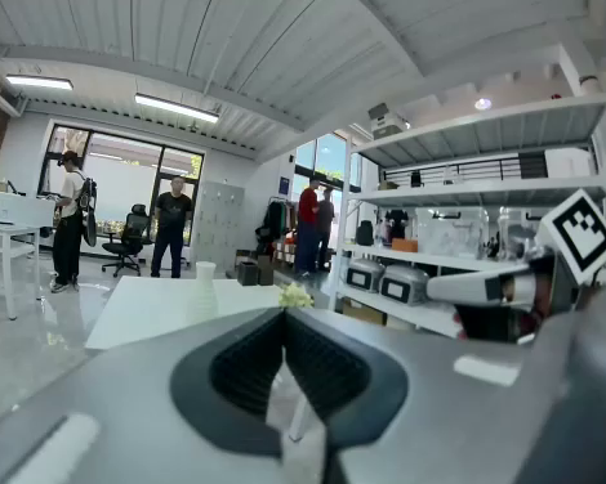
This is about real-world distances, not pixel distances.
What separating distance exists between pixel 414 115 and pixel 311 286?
4.54 m

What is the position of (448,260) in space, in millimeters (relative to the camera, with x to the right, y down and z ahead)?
(835, 129, 1019)

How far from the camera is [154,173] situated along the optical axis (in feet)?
10.66

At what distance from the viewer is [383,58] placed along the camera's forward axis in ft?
4.69

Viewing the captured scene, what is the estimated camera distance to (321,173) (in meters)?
6.08

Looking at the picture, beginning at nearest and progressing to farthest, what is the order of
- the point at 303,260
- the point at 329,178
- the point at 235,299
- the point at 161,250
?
the point at 235,299, the point at 161,250, the point at 303,260, the point at 329,178

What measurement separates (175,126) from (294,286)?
13.867 feet

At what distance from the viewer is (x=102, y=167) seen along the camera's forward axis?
2.54 metres

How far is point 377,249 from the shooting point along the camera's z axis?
1.39 m

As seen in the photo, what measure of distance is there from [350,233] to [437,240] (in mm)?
6039

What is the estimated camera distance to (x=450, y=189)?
1.04 meters

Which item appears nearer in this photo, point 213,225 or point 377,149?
point 377,149

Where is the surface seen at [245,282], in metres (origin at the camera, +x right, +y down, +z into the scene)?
(-0.304, 0.224, 1.020)

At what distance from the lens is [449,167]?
142.8cm

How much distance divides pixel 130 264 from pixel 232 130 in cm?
315.7

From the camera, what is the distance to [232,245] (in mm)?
3894

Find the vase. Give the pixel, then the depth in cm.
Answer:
(203, 269), 53.2 cm

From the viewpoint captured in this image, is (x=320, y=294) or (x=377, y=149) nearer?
(x=377, y=149)
